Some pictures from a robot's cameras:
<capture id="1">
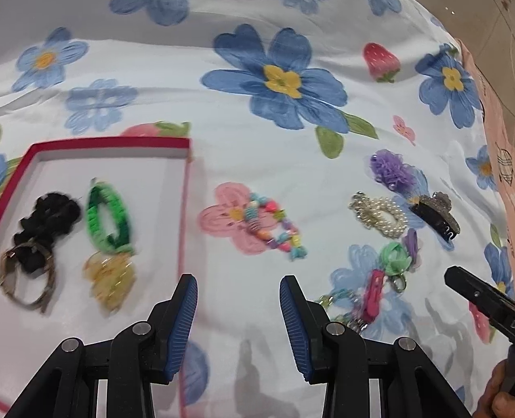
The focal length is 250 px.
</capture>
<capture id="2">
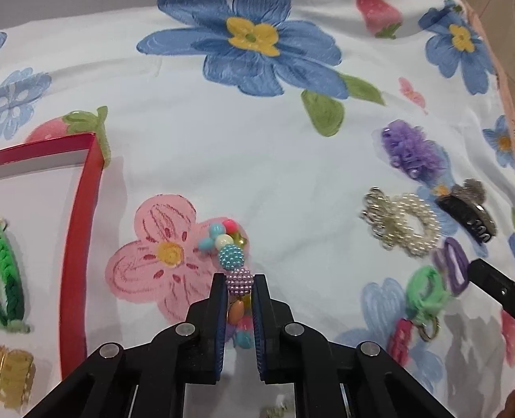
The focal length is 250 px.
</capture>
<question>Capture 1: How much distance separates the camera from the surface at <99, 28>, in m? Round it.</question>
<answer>0.27 metres</answer>
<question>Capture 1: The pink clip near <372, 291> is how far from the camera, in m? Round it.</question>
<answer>0.22 metres</answer>
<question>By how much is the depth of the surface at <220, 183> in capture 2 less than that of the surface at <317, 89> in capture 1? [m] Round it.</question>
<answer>0.27 metres</answer>
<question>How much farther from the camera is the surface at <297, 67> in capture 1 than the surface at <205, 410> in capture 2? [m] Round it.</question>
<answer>0.34 metres</answer>
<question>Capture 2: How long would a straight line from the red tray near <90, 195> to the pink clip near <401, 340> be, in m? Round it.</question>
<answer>0.23 metres</answer>
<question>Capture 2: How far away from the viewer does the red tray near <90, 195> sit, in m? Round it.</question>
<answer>0.13 metres</answer>
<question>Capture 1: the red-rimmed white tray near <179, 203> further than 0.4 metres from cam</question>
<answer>no</answer>
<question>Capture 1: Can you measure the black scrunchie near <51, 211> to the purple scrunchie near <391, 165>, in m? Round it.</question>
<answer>0.44 metres</answer>
